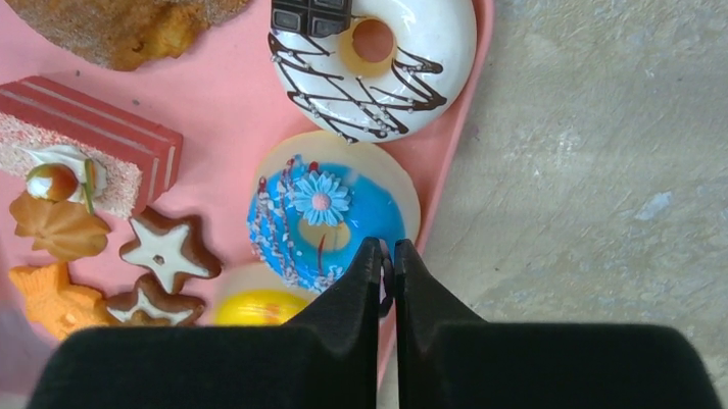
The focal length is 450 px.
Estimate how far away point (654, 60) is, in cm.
15.5
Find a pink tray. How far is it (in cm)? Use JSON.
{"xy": [211, 92], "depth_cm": 17.7}
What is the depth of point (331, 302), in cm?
9.0
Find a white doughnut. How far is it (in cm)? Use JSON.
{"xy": [371, 101], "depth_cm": 14.0}
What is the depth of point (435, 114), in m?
0.142
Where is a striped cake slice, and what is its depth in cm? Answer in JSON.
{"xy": [29, 114], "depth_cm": 15.9}
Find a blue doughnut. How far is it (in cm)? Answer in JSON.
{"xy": [307, 265], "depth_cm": 17.4}
